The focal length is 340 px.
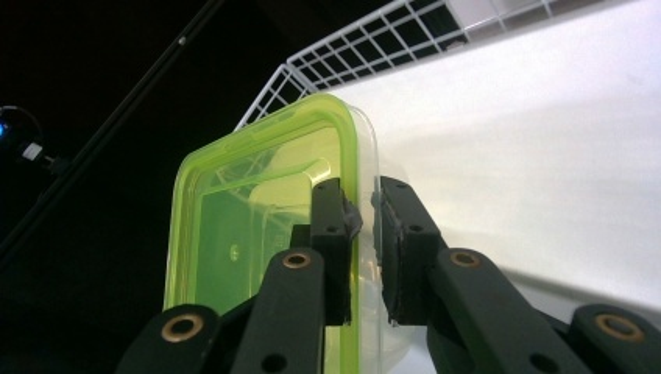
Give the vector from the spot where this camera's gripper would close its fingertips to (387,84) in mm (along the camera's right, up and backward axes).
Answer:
(41, 95, -182)

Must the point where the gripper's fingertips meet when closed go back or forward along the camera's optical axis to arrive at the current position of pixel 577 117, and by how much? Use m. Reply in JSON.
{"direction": "forward", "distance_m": 0.034}

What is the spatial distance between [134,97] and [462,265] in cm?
115.4

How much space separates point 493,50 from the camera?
8.44 inches

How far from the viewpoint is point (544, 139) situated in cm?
15.2

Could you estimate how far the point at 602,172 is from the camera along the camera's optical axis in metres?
0.128

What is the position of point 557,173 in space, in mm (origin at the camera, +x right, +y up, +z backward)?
(95, 5, -140)

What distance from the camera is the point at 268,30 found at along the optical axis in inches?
50.54

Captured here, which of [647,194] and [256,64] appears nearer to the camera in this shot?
[647,194]

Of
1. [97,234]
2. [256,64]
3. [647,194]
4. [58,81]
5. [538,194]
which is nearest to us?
[647,194]

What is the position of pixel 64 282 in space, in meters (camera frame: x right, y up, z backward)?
(-0.770, -0.280, -0.976)

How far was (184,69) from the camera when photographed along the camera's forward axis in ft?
3.640

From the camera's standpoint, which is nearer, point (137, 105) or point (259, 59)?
point (137, 105)

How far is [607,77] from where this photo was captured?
147 millimetres

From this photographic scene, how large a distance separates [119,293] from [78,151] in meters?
0.453

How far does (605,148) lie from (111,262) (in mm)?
1235

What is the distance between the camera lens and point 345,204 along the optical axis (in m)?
0.095

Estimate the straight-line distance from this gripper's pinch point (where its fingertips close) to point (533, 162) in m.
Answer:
0.093

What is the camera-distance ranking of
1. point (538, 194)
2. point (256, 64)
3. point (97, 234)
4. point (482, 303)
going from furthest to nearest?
point (256, 64) → point (97, 234) → point (538, 194) → point (482, 303)

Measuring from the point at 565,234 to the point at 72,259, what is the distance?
1.221 m

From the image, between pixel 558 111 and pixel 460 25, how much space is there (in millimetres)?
107

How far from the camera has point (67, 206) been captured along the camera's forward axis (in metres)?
0.974

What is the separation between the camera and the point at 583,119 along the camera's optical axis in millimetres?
144

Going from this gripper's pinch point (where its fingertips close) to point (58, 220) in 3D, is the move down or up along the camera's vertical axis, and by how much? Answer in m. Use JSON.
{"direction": "down", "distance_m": 0.091}

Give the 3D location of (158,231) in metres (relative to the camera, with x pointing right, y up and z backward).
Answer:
(-0.573, -0.150, -1.128)

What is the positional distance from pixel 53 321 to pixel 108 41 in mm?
828
